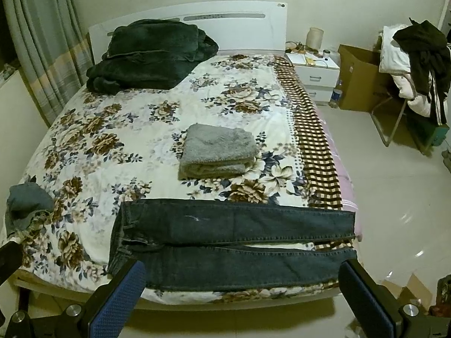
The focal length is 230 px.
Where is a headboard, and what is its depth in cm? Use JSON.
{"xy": [238, 24], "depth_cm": 156.2}
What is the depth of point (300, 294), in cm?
69.9
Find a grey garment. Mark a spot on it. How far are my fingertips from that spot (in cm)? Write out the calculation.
Where the fingertips would meet: pixel (244, 256), depth ≈ 12.9 cm
Grey garment: pixel (215, 151), depth ≈ 85.5 cm
Ahead = object depth − fingertip depth = 85.5 − 12.9 = 72.6 cm
Right of the fingertips ≈ -10.2 cm
Down from the fingertips ≈ -19.4 cm
Distance = √(ahead² + right² + down²) = √(72.6² + (-10.2)² + (-19.4)²) = 75.8 cm
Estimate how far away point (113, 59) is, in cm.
121.6
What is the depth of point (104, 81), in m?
1.220
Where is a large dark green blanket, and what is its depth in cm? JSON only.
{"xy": [151, 53], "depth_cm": 127.1}
